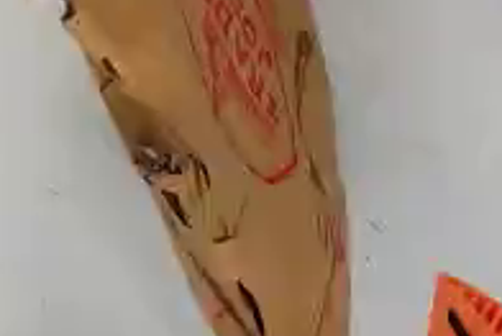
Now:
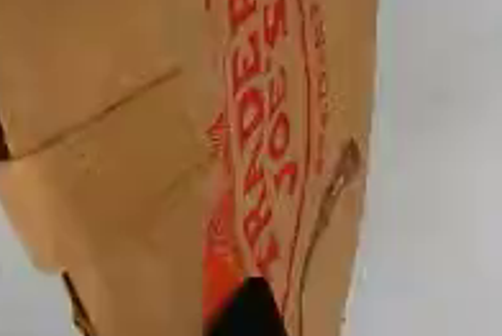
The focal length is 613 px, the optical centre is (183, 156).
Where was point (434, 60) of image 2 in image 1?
out of view
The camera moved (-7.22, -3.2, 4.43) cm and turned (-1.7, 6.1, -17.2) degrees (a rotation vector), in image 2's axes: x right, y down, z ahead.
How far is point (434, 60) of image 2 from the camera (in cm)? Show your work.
Same point in image 1: out of view, so can't triangulate
Depth by eye ≈ 52.1 cm
